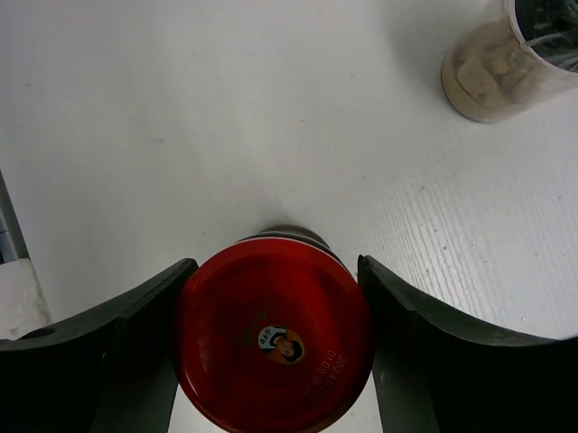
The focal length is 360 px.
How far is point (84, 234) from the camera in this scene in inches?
9.82

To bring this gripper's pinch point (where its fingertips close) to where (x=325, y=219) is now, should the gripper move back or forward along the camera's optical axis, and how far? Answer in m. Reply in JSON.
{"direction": "forward", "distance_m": 0.094}

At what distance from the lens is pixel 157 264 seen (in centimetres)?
24.8

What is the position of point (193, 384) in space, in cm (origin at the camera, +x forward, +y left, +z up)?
(10.6, 2.9, -5.0)

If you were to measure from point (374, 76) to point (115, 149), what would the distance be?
0.186 meters

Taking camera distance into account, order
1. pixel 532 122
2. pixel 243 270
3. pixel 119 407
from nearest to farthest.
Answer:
pixel 119 407, pixel 243 270, pixel 532 122

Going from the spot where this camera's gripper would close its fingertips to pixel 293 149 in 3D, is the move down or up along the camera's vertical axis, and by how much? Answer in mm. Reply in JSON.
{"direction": "up", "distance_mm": 67}

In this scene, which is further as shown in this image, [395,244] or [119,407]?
[395,244]

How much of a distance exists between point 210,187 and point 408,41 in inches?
6.57

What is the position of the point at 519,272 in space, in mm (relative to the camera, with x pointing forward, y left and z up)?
(240, -155, -36)

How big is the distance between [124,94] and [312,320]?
220 mm

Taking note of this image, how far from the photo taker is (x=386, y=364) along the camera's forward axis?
0.362 ft

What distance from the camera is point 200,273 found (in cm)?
10.9

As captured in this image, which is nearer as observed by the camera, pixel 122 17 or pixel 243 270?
pixel 243 270

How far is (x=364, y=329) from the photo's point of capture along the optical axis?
10.6 cm

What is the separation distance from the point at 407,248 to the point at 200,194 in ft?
0.479

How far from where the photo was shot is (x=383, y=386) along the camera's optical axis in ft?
0.388

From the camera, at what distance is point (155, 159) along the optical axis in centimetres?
24.7

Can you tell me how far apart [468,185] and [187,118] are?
7.75 inches

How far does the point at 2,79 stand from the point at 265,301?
0.272 m

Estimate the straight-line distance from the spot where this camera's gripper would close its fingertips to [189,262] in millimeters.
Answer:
36

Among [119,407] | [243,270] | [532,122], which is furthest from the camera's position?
[532,122]

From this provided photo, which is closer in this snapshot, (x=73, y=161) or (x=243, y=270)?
(x=243, y=270)

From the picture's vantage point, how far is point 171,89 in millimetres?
246

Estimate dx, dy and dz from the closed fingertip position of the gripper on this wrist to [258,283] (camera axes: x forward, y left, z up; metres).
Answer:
(-0.042, 0.004, 0.000)

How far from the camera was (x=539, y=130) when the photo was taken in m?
0.237

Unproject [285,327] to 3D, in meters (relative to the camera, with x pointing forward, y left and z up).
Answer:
(0.107, 0.001, -0.033)
